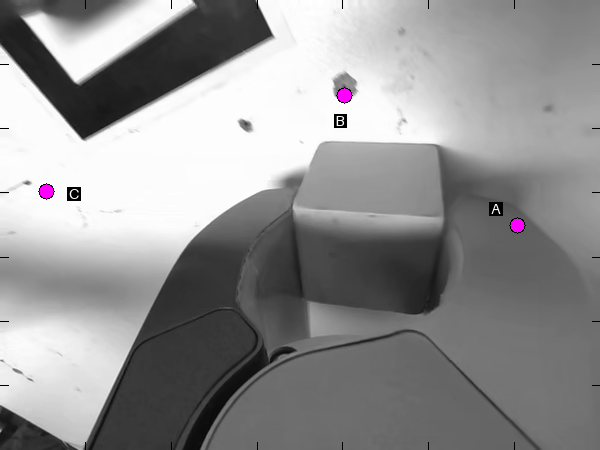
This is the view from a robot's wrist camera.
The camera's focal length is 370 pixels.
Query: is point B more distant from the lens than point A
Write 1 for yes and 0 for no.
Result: 1
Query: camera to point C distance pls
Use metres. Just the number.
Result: 0.183
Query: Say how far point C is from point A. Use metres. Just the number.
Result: 0.204
